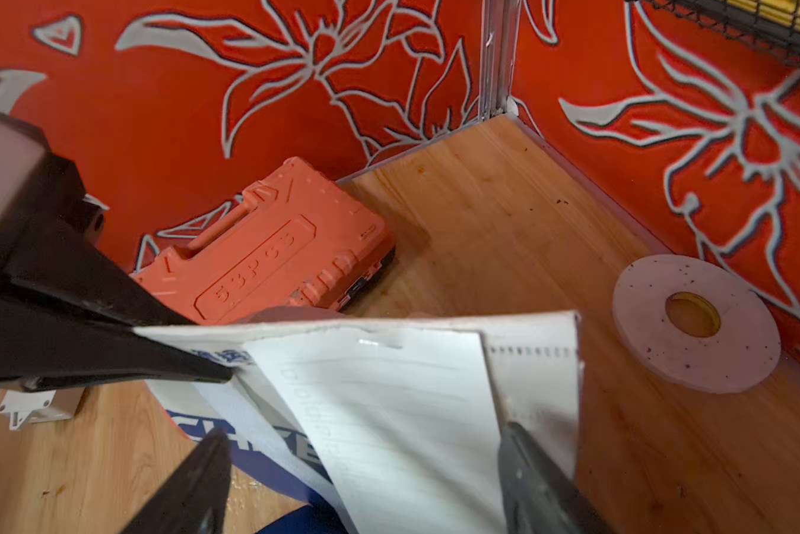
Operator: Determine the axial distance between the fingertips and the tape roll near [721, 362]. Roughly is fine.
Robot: About 19 cm
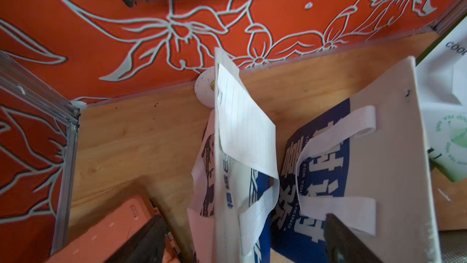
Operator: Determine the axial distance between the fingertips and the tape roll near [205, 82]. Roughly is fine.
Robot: About 40 cm
